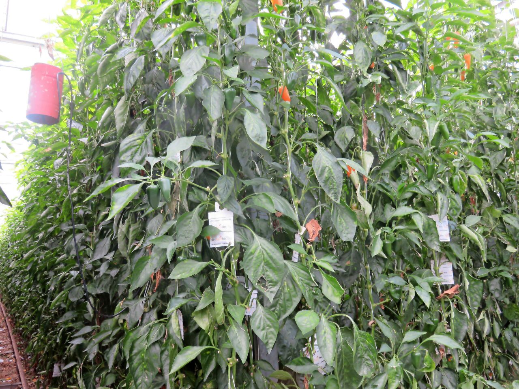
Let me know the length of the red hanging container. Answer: It comes to about 0.20 m.
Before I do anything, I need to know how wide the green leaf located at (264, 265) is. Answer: Close to 0.09 m.
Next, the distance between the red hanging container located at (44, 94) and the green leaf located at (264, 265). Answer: Roughly 1.08 m in a straight line.
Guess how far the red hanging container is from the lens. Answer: Maybe 1.98 m.
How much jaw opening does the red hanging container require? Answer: 0.11 m wide.
